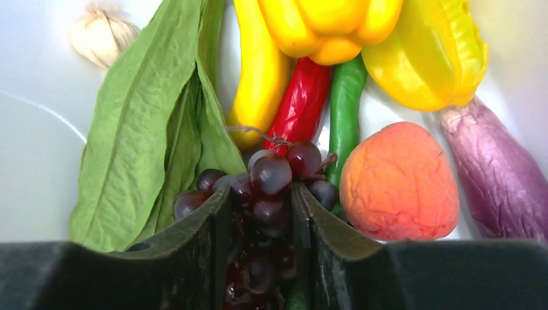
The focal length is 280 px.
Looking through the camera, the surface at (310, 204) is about 4.4 inches away.
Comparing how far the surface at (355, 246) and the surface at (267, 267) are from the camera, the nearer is the surface at (355, 246).
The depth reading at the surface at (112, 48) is 8.4 inches.
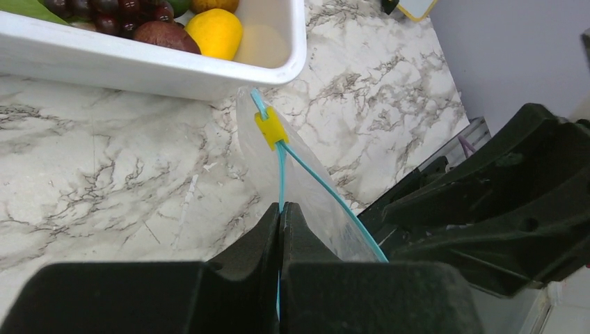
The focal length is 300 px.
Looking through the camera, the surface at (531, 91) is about 25.2 inches away.
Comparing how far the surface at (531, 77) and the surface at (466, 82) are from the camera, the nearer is the surface at (531, 77).
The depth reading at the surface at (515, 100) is 26.4 inches.
